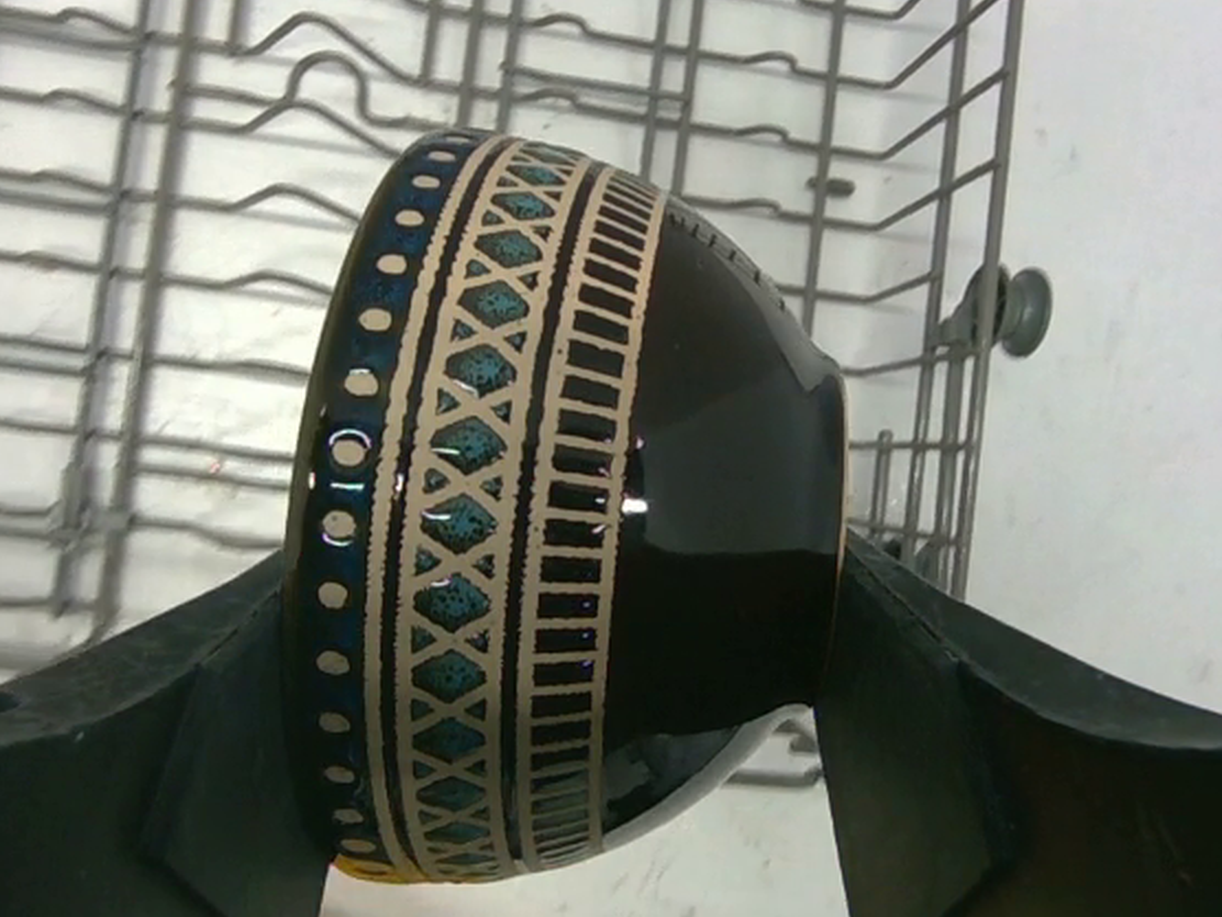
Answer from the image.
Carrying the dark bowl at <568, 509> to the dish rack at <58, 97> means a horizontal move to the left in the frame.
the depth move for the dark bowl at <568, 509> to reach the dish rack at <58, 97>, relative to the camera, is farther
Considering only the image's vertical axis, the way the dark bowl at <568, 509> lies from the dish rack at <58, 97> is down.
